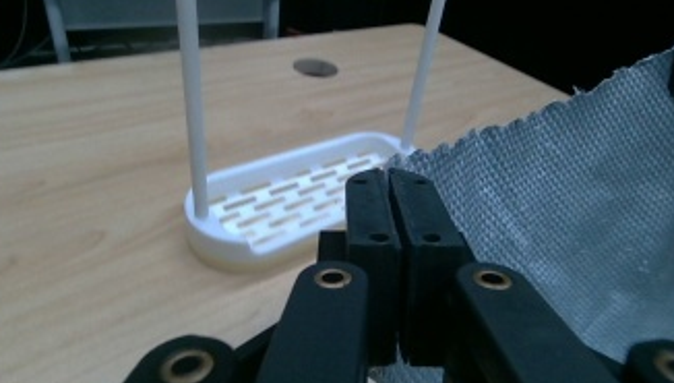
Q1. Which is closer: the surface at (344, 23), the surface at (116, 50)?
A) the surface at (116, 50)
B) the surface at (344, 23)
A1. A

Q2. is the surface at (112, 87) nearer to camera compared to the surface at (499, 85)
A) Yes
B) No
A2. A

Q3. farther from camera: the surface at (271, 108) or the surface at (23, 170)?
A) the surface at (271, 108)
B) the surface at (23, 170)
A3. A

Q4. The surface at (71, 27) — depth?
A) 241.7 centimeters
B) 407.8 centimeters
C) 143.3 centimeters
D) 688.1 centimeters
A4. C

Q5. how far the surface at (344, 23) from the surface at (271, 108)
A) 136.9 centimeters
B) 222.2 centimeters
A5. B

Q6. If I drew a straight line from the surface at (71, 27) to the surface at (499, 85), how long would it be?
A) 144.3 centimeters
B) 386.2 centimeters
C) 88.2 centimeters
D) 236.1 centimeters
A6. A

